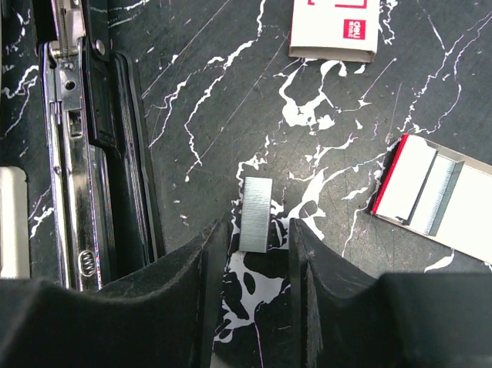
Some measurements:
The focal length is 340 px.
> Distance of the box at (335, 25) from the gripper fingertips? Use a full sentence.
Measured from the fingertips, the box at (335, 25) is 0.097 metres away.
